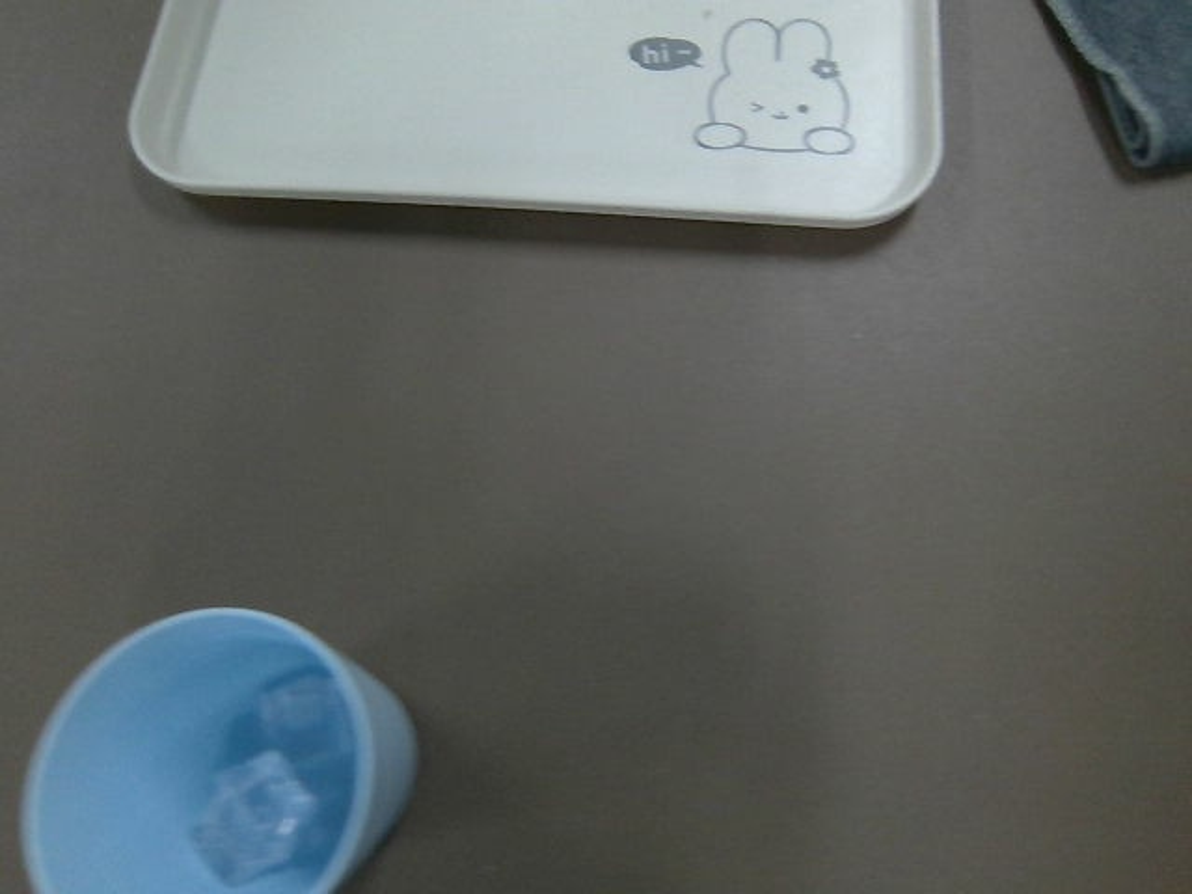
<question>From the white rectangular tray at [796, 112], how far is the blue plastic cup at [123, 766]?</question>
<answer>Around 30.7 centimetres</answer>
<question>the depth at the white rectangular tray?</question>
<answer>Around 33.1 centimetres</answer>
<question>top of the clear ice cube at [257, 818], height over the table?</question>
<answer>Around 2.7 centimetres</answer>
